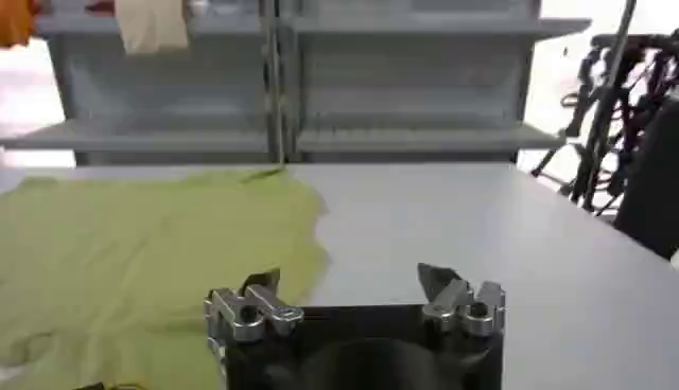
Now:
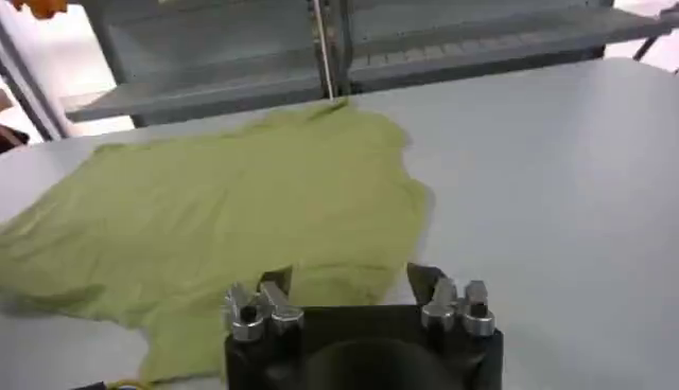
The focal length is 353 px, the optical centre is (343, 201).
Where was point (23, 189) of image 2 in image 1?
out of view
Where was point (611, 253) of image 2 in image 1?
hidden
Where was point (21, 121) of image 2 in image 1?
out of view
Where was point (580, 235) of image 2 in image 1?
hidden
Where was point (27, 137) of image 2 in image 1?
out of view
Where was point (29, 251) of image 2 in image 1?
out of view
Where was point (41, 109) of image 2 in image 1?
out of view
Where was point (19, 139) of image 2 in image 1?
out of view
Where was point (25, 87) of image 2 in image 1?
out of view
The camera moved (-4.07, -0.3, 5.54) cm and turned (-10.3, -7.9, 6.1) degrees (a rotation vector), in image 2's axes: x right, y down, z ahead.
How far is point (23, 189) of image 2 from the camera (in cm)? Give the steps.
Same point in image 1: out of view, so can't triangulate
Depth by eye: about 54.0 cm
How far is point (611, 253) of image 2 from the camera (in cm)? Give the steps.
Same point in image 1: hidden, so can't triangulate
Depth by eye: about 26.6 cm
